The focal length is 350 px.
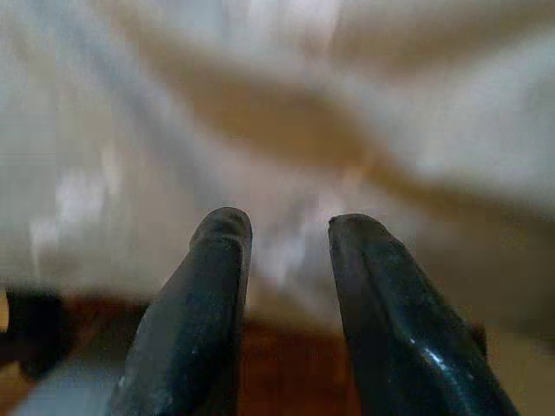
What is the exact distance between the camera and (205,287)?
62 millimetres

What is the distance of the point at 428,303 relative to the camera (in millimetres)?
60

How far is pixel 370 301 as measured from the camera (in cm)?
6.5

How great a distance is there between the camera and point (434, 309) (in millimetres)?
59

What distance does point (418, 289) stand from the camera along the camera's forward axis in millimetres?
62

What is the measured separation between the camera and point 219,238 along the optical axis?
0.074m

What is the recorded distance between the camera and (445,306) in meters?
0.060

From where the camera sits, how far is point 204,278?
0.064 m
